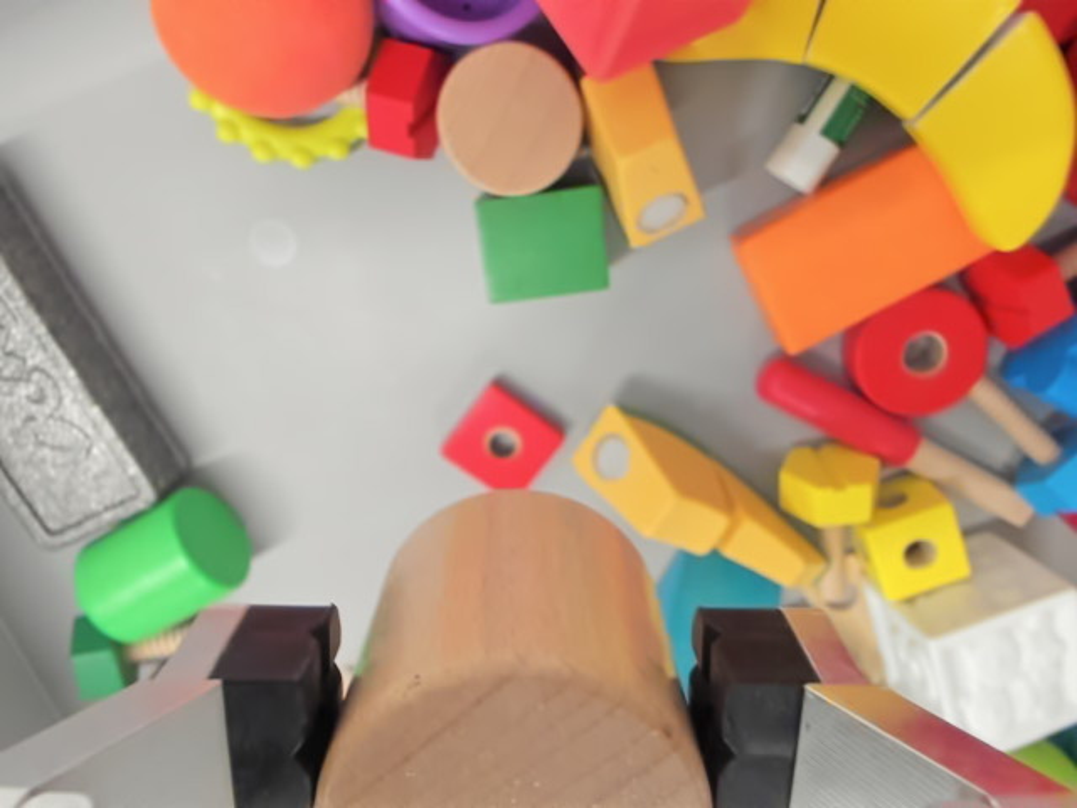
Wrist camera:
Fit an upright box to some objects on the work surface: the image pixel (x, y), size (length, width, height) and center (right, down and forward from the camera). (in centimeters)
1. green cylinder block: [185, 554]; [5.0, 3.9, 4.0]; [-13.7, 5.7, 32.4] cm

